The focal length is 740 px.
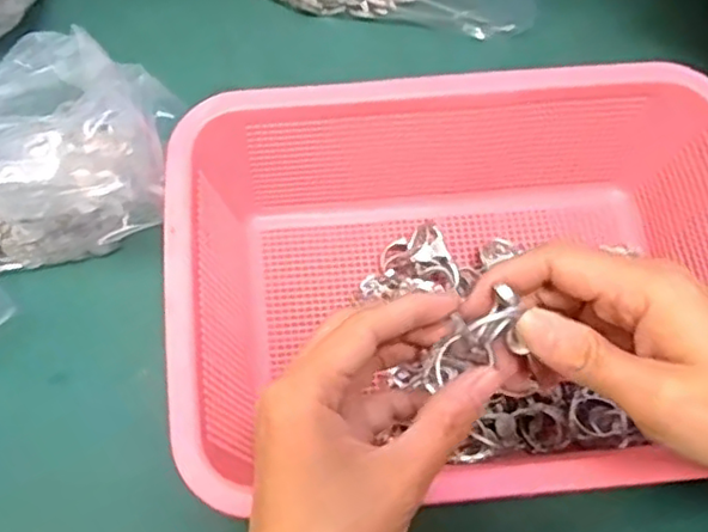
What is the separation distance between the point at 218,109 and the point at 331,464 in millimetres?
224

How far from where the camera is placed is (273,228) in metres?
0.454

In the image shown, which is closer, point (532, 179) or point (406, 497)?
point (406, 497)

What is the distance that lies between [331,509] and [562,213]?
303mm

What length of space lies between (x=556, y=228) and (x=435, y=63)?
15.8 cm

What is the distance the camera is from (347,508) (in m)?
0.230

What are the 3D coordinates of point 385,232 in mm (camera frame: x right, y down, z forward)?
(18, -19, 455)

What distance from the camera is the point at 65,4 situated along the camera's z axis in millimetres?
547

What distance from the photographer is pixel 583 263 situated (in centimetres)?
25.8

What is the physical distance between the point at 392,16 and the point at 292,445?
15.03 inches

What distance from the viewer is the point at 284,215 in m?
0.455

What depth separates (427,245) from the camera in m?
0.424

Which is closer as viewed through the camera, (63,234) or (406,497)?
(406,497)

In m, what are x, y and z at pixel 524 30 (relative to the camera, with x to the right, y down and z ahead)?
(0.116, -0.160, 0.533)

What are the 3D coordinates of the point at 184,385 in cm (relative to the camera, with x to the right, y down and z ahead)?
(-7.7, 5.5, 32.9)

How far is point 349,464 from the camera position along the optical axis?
0.776ft

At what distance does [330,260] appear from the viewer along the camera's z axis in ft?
1.481

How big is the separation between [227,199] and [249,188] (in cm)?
1.5

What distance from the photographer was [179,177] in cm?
37.6

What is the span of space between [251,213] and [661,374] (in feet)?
0.873
